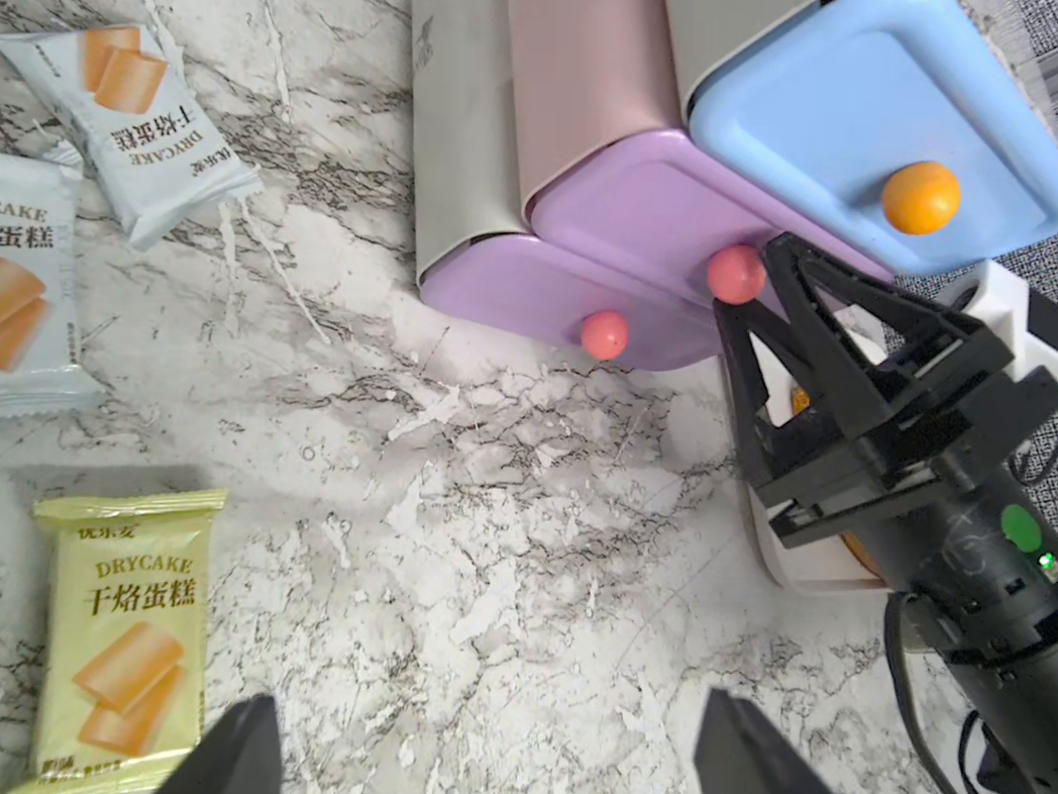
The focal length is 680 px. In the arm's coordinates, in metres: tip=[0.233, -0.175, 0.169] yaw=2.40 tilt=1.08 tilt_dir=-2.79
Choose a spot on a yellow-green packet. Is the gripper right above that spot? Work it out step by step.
Yellow-green packet: at (119, 716)
Going straight down, the gripper lands at: (154, 705)
Error right in the image ≈ -0.009 m
Error up in the image ≈ -0.002 m
Image right, in the arm's axes = (cos(yaw), sin(yaw)) = (cos(2.40), sin(2.40)) = (-0.737, 0.675)
Image up, in the arm's axes = (-sin(yaw), cos(yaw)) = (-0.675, -0.737)
Move = error right × image right + error up × image up = -0.009 × (-0.737, 0.675) + (-0.002) × (-0.675, -0.737) = (0.008, -0.005) m
Target = tip + move = (0.233, -0.175) + (0.008, -0.005) = (0.241, -0.180) m
Distance to move = √(0.008² + (-0.005)²) = 0.009 m
Lined up (within 0.02 m)? 0.009 < 0.02, so yes
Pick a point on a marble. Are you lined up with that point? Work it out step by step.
Marble: at (490, 594)
Going straight down, the gripper lands at: (154, 705)
Error right in the image ≈ 0.139 m
Error up in the image ≈ 0.038 m
Image right, in the arm's axes = (cos(yaw), sin(yaw)) = (cos(2.40), sin(2.40)) = (-0.737, 0.675)
Image up, in the arm's axes = (-sin(yaw), cos(yaw)) = (-0.675, -0.737)
Move = error right × image right + error up × image up = 0.139 × (-0.737, 0.675) + 0.038 × (-0.675, -0.737) = (-0.128, 0.066) m
Target = tip + move = (0.233, -0.175) + (-0.128, 0.066) = (0.105, -0.109) m
Distance to move = √((-0.128)² + 0.066²) = 0.144 m
Lined up (within 0.02 m)? 0.144 ≥ 0.02, so no
